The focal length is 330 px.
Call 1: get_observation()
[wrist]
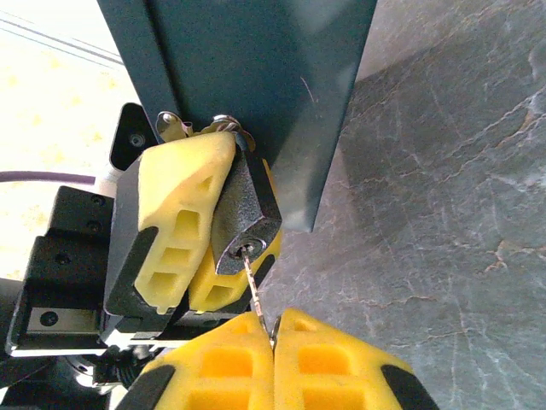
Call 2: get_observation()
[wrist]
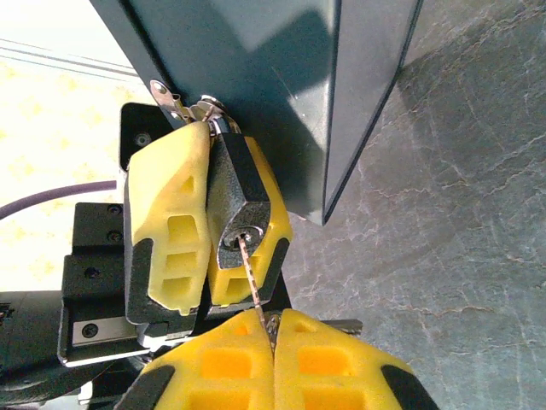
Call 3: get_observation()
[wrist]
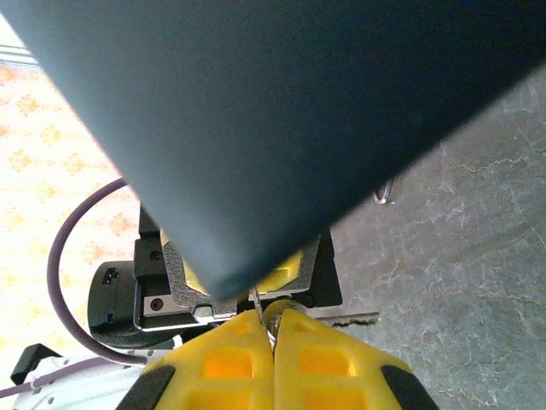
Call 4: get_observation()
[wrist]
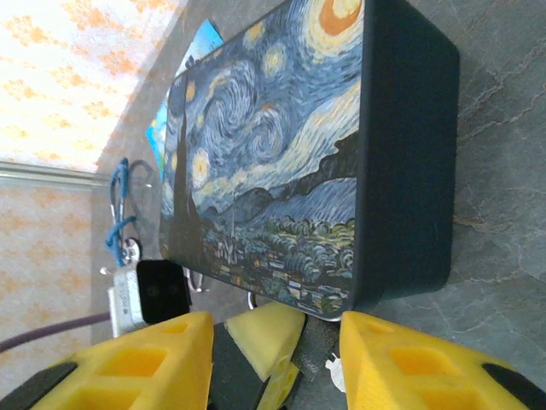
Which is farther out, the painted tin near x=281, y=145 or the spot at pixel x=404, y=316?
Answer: the spot at pixel x=404, y=316
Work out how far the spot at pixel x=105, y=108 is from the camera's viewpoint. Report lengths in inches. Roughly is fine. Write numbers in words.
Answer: twenty-six inches
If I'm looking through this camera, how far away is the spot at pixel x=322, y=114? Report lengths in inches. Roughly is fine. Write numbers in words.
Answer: five inches
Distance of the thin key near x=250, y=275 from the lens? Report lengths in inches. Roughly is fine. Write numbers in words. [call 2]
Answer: four inches
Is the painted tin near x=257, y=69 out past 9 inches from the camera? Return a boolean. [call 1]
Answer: false
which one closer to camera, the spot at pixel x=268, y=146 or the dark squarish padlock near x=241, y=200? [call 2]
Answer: the dark squarish padlock near x=241, y=200
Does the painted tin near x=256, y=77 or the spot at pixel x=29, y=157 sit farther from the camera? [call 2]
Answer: the spot at pixel x=29, y=157
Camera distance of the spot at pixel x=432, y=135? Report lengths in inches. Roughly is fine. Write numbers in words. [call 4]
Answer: five inches
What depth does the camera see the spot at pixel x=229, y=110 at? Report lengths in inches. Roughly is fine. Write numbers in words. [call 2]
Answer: four inches
